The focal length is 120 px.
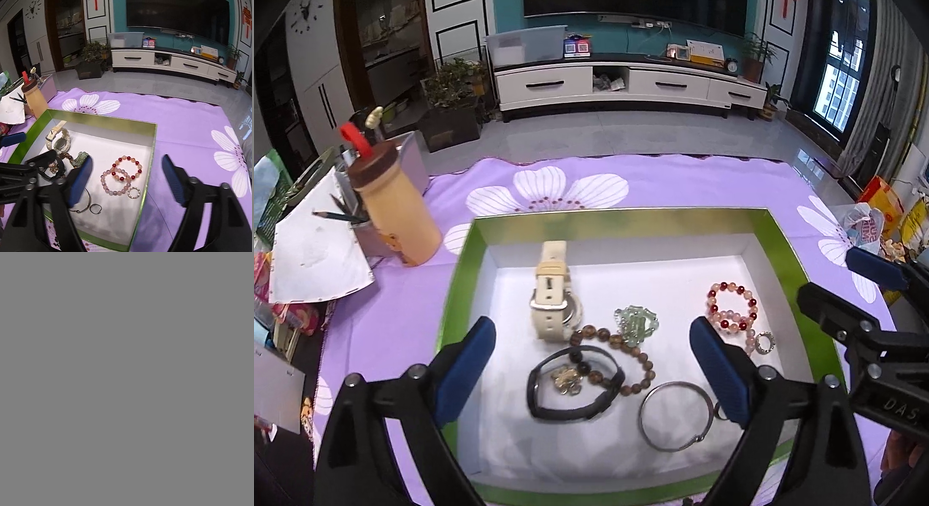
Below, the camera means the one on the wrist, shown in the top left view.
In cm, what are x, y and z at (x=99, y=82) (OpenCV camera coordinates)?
(-35.7, -58.1, 149.5)

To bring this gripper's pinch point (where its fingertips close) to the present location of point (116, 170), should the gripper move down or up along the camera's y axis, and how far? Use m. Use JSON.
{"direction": "down", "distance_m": 0.050}

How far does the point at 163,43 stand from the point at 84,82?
1.359 m

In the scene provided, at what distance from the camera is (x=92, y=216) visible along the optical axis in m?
0.158

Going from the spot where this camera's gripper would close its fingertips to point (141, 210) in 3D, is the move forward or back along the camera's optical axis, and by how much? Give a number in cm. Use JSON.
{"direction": "back", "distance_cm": 1.9}

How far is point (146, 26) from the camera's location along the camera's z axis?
4.179ft

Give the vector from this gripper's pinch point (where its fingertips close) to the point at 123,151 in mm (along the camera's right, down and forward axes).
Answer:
(-8, 18, 123)

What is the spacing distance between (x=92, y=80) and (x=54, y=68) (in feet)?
4.572

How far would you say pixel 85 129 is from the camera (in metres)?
0.273

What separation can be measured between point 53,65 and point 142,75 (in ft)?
6.428

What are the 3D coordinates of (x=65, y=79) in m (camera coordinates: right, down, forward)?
(-1.027, -0.775, 1.720)

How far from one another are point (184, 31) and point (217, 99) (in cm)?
111.1

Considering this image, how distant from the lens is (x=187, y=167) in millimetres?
217

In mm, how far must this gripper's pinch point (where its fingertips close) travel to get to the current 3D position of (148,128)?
101

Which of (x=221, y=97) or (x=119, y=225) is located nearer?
(x=119, y=225)

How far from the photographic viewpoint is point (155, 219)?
152 millimetres

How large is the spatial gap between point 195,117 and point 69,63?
10.250 ft

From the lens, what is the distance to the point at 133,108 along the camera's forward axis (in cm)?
36.1

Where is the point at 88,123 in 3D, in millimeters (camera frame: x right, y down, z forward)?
(-82, -6, 254)

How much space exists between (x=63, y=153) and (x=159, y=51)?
1.628m

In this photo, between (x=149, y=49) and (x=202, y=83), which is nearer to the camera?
(x=149, y=49)

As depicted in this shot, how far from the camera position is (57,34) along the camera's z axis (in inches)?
65.58

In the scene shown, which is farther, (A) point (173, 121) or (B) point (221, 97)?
(B) point (221, 97)

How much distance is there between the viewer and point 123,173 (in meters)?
0.216

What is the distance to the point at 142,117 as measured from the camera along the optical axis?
330 mm

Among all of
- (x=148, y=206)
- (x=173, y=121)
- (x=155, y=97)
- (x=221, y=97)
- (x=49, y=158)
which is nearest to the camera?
(x=49, y=158)

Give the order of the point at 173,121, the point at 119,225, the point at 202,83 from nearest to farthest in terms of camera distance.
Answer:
the point at 119,225 < the point at 173,121 < the point at 202,83
